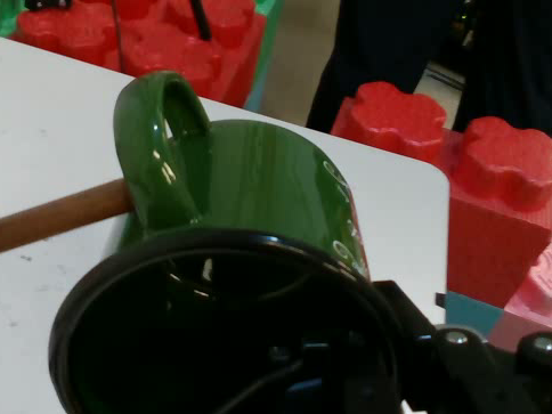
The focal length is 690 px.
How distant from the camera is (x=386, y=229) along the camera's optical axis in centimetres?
65.5

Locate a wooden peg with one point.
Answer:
(32, 225)

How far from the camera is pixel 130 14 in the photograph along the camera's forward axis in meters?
0.967

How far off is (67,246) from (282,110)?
3.831 feet

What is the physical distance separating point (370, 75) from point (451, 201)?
35.4 cm

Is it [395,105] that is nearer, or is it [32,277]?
[32,277]

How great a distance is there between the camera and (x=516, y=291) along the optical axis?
36.24 inches

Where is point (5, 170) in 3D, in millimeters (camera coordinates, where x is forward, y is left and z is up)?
(616, 244, 33)

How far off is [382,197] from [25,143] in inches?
13.74

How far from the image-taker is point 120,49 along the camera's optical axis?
845 mm

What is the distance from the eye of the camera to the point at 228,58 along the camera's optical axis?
0.955 meters

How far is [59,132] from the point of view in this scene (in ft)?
2.188

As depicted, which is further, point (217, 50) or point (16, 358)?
point (217, 50)

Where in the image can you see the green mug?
(260, 191)

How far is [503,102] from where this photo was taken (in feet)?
4.073

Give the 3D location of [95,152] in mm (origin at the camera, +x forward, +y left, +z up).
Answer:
(657, 174, 53)

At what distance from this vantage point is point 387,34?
3.659 ft

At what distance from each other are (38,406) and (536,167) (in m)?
0.641

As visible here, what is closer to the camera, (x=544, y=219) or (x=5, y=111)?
(x=5, y=111)
